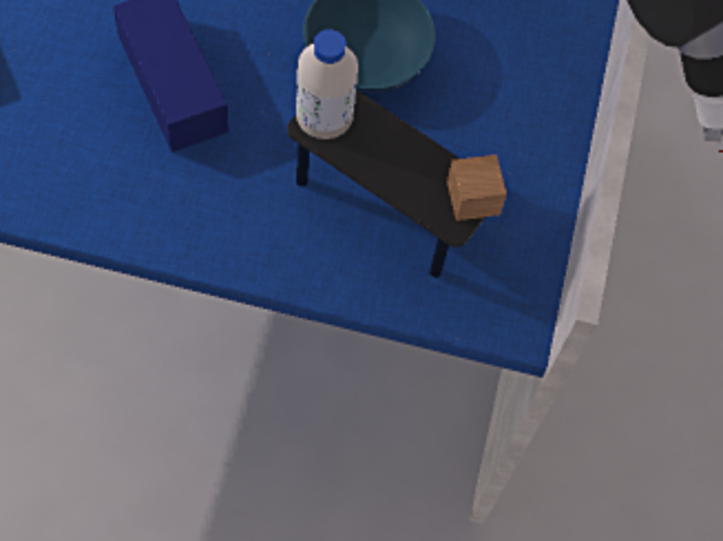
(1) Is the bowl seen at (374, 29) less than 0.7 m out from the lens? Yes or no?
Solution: No
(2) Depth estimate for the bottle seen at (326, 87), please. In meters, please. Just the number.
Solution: 1.31
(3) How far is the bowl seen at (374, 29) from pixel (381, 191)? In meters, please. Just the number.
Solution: 0.28
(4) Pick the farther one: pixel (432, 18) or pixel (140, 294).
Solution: pixel (140, 294)
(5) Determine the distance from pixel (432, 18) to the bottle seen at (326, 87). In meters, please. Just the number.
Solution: 0.32
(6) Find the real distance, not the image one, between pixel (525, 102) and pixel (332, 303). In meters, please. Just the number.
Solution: 0.33
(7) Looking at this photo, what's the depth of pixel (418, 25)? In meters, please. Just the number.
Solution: 1.55
